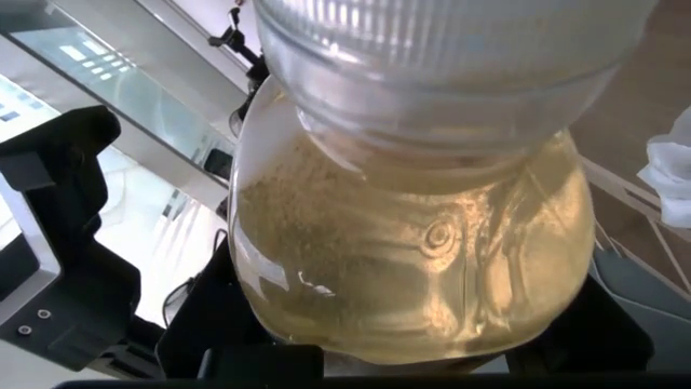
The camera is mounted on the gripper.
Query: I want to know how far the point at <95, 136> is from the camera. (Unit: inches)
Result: 9.7 inches
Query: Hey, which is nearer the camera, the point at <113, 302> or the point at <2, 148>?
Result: the point at <2, 148>
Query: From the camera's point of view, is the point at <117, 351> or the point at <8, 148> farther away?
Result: the point at <117, 351>
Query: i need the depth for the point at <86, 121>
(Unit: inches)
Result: 9.5 inches
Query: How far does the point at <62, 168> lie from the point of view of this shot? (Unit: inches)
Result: 8.2 inches
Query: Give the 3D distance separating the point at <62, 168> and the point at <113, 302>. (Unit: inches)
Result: 4.8 inches
